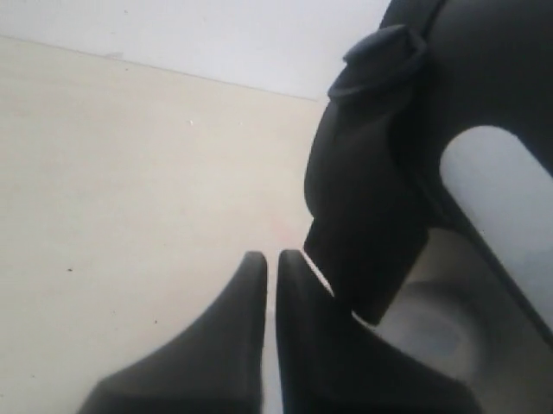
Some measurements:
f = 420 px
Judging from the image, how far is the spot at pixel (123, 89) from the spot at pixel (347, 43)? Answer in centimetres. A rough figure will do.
37 centimetres

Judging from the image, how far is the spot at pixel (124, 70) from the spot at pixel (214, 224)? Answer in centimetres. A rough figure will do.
25 centimetres

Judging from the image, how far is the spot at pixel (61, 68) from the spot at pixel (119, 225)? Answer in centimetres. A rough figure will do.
22 centimetres

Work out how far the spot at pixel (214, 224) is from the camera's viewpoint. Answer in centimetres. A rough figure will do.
48 centimetres

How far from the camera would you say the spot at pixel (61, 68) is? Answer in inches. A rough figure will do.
19 inches

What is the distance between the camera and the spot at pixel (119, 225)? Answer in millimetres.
404 millimetres

